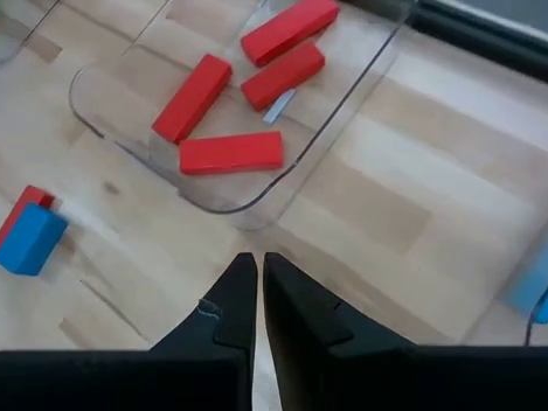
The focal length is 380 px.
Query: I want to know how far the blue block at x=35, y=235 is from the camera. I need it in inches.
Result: Approx. 13 inches.
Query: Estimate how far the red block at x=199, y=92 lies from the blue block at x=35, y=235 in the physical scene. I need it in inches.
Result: Approx. 8 inches.
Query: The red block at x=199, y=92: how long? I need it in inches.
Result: Approx. 4 inches.
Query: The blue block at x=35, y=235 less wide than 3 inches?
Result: Yes.
